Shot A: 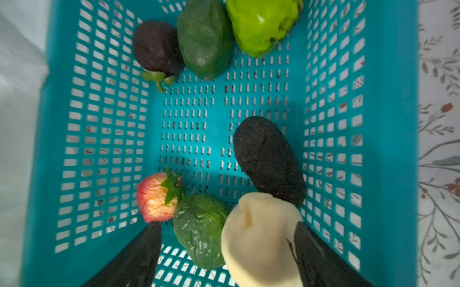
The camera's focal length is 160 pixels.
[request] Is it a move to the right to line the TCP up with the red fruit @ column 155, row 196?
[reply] no
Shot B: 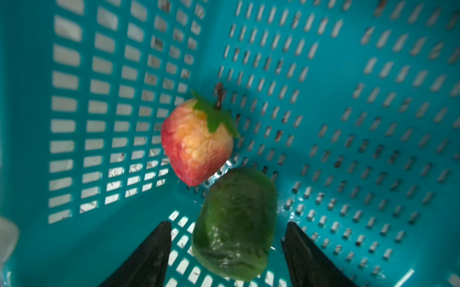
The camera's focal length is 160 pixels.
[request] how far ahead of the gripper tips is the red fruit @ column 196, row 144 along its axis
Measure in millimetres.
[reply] 27 mm
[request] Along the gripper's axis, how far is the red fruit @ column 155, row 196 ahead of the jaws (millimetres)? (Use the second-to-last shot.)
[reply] 68 mm
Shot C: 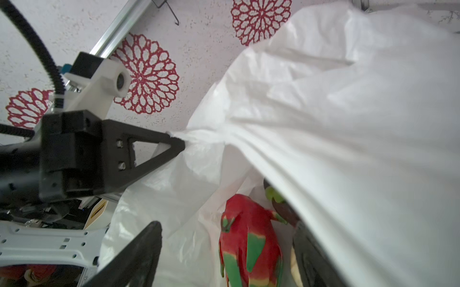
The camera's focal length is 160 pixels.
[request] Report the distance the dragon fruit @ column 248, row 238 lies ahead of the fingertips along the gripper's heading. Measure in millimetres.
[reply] 73 mm
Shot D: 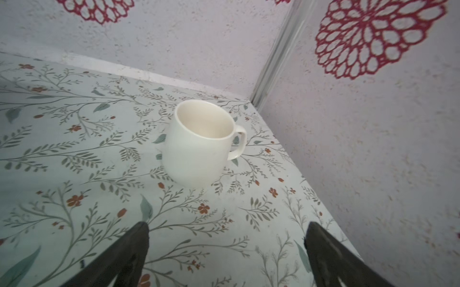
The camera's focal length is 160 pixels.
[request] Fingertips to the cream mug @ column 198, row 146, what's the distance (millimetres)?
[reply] 103 mm
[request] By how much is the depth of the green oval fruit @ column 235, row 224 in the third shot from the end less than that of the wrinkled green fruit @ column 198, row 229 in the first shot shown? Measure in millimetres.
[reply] 52 mm
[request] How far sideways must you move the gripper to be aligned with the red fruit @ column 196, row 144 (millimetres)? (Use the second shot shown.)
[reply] left 18 mm
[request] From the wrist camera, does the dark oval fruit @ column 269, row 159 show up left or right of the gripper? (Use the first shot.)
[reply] right
